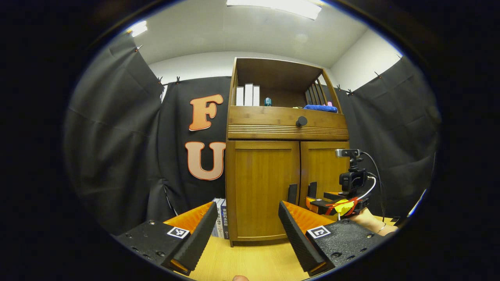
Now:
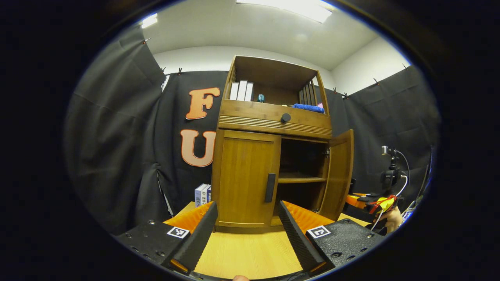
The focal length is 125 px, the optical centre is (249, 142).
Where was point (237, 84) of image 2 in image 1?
[242, 88]
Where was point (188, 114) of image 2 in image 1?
[191, 125]
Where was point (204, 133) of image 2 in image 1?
[211, 144]
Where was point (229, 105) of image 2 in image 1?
[238, 112]
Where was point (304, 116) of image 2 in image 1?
[319, 117]
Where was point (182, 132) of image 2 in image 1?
[186, 144]
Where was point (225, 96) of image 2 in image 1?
[231, 102]
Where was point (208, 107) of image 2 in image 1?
[211, 116]
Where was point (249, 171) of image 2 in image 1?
[268, 184]
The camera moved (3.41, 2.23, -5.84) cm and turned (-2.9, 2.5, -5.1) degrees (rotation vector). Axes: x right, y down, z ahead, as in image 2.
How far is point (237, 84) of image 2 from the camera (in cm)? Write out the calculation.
Match in image 1: (242, 88)
Lens distortion: too large to triangulate
Depth by eye ≈ 64.7 cm
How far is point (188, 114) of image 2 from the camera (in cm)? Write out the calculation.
Match in image 1: (191, 125)
Lens distortion: too large to triangulate
Depth by eye ≈ 91.8 cm
